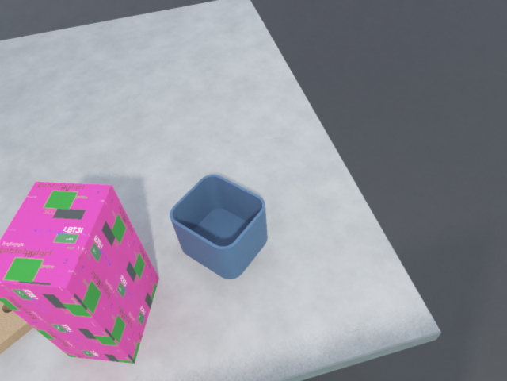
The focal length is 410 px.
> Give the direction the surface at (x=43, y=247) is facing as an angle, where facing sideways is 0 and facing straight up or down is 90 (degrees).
90
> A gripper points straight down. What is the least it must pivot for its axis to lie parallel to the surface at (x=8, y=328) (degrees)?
90
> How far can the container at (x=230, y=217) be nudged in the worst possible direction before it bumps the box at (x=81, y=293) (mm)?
54
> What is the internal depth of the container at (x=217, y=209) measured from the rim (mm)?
80
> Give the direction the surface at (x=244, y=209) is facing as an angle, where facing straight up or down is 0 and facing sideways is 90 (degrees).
90
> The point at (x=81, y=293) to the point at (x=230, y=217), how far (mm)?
311
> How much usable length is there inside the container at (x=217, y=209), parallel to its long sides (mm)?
109
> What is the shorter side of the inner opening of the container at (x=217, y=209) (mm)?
97
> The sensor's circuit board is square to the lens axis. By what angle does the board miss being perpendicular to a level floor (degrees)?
50
